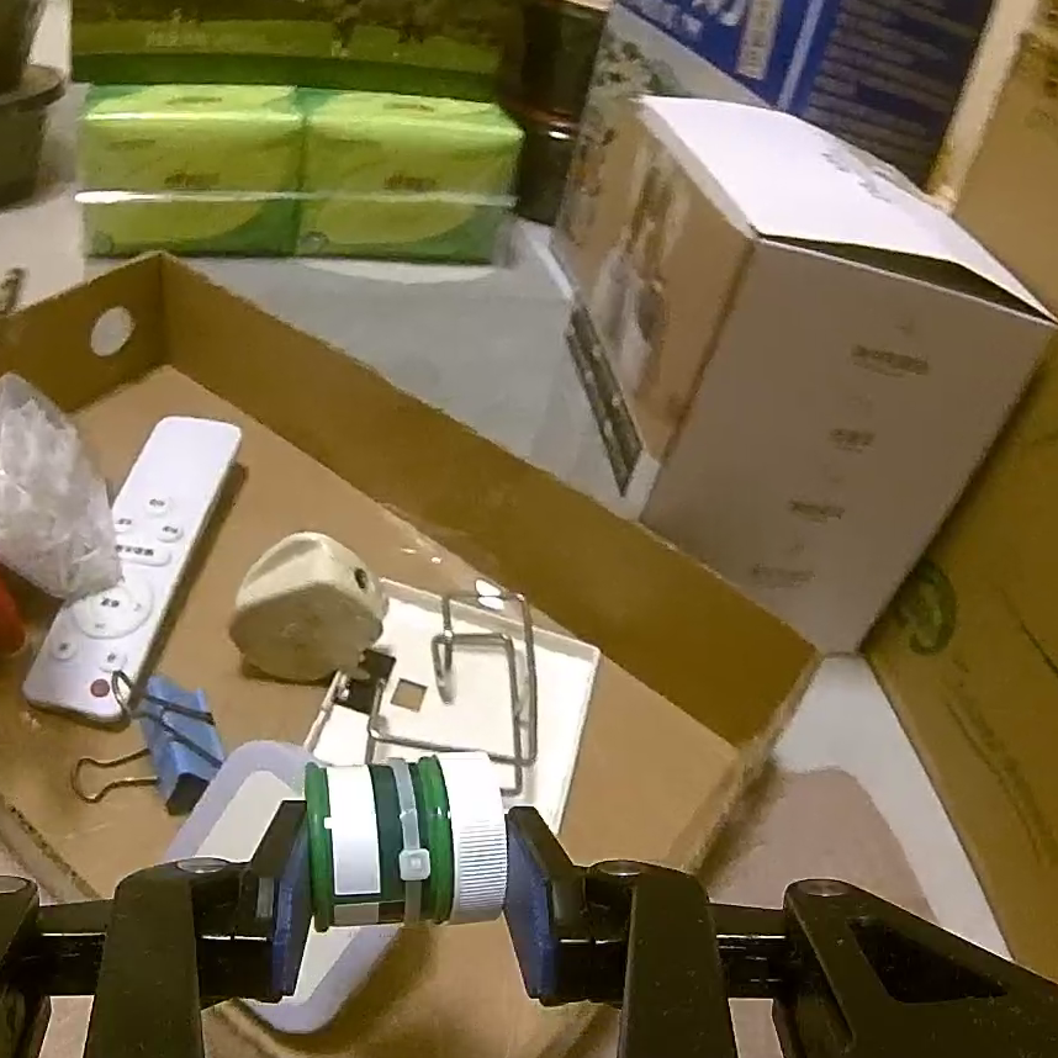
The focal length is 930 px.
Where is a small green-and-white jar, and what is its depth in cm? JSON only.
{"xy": [406, 840], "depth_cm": 12.9}
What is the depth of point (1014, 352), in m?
0.26
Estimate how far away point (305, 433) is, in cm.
39.4
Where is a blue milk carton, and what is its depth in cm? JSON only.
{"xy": [782, 14], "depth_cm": 30.9}
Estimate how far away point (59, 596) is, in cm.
31.2
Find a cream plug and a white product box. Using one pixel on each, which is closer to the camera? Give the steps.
Cream plug: at (307, 606), depth ≈ 29.5 cm
White product box: at (794, 359), depth ≈ 25.9 cm
Compare the depths: 25.9 < 29.5
Closer to the camera: white product box
